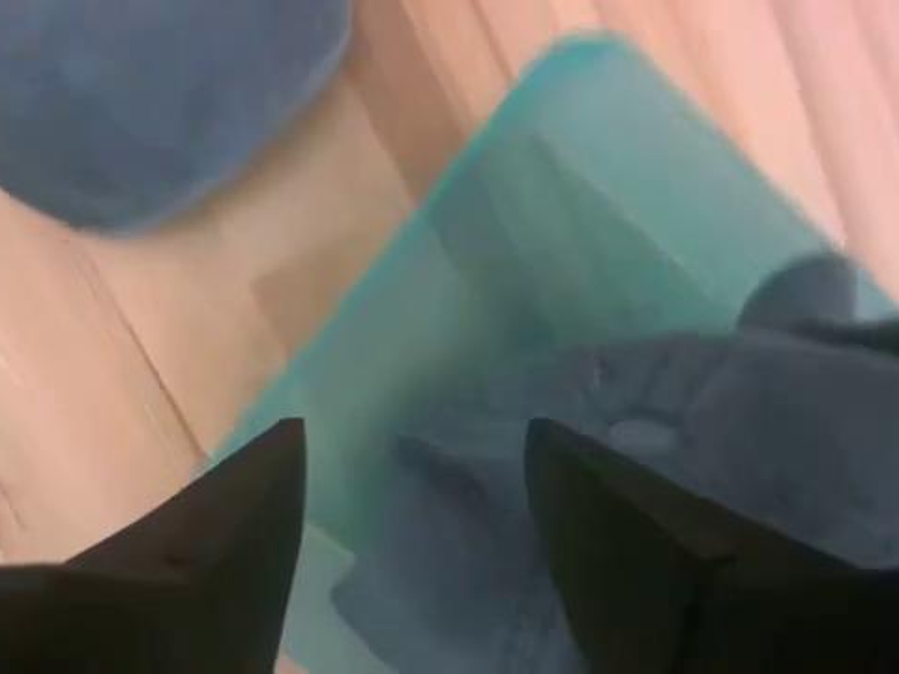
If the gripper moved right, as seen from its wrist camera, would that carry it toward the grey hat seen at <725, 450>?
yes
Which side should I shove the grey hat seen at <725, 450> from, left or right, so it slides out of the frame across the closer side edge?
left
